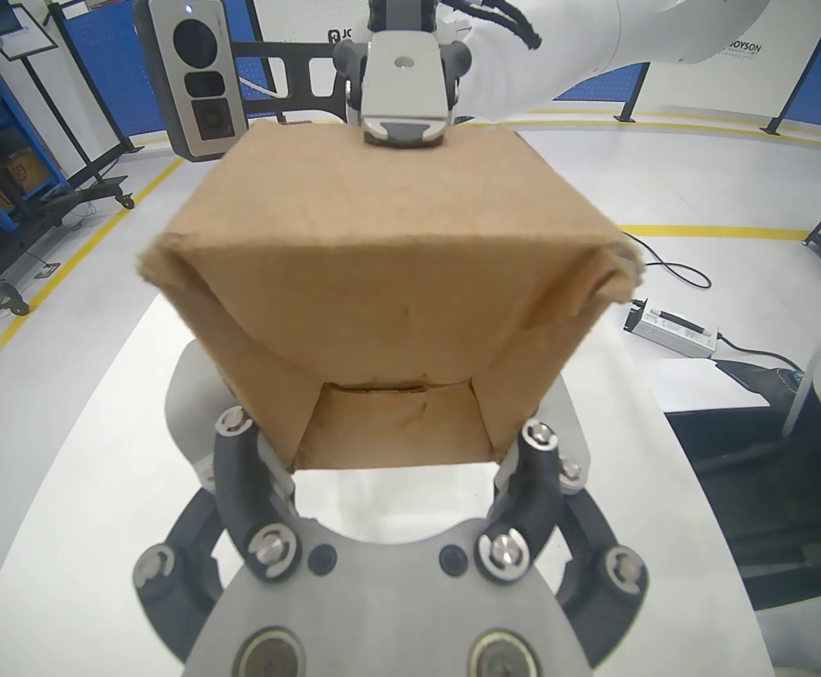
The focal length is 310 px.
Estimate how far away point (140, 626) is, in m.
0.194
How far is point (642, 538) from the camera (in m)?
0.224
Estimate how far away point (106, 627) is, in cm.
19.2
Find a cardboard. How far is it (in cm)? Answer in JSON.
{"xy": [389, 306], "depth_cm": 5.5}
